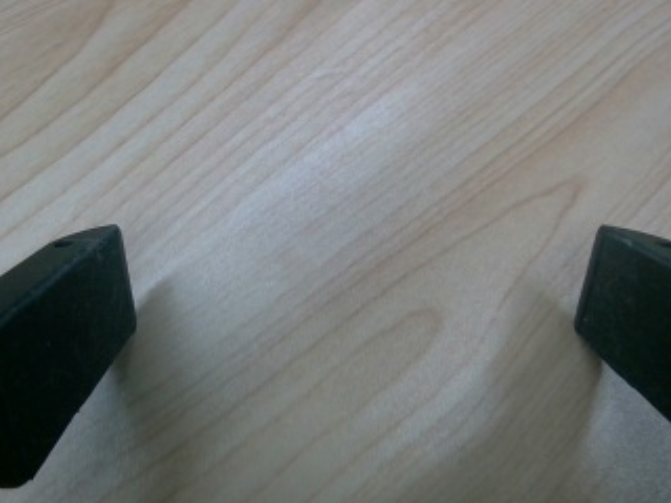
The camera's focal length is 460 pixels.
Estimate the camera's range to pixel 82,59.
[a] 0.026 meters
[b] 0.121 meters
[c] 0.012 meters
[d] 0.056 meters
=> [b] 0.121 meters
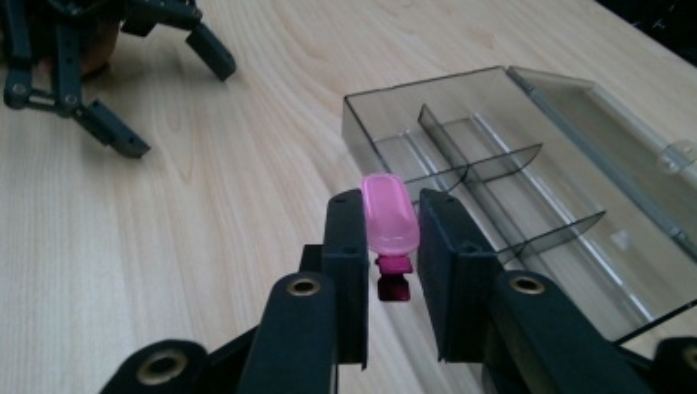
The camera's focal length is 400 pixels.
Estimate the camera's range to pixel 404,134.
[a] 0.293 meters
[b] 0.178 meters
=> [a] 0.293 meters
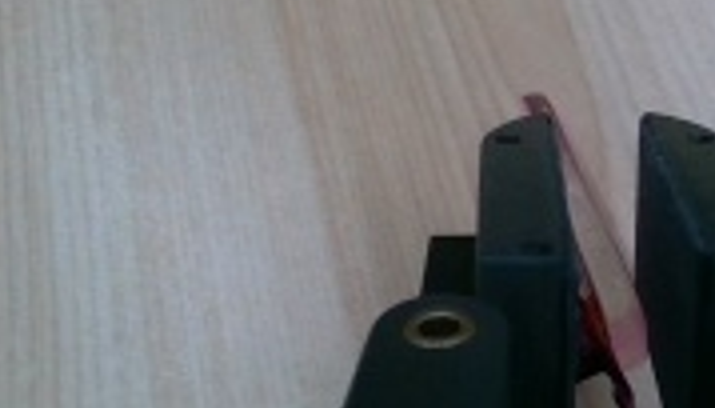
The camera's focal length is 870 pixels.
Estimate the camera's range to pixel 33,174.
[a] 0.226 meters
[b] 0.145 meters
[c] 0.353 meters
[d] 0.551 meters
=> [b] 0.145 meters
